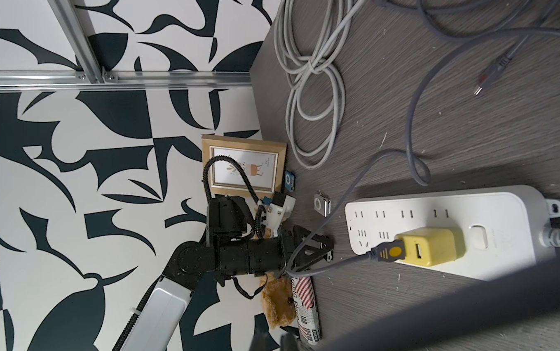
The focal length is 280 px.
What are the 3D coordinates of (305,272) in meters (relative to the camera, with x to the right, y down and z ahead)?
(0.041, 0.151, 0.457)

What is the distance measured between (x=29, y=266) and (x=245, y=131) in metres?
0.60

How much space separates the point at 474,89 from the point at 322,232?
0.35 m

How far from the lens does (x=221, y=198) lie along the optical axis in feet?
1.55

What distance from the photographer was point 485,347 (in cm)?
27.7

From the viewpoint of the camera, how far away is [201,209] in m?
0.75

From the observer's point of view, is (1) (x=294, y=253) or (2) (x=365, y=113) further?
(1) (x=294, y=253)

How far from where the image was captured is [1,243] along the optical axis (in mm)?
581

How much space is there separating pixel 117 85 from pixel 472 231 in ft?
2.62

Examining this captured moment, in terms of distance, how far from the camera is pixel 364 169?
0.40m

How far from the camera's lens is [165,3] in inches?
21.76

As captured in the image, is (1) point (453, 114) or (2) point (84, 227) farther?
(2) point (84, 227)

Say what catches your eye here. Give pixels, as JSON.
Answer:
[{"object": "grey cable", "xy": [452, 314]}]

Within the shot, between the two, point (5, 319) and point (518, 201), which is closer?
point (518, 201)

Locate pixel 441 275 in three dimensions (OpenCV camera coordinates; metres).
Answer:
(0.184, 0.107, 0.314)

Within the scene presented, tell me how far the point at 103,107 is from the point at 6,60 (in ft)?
0.62

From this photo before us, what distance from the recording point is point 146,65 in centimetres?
72.0

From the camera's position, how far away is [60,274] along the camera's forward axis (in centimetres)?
60.8
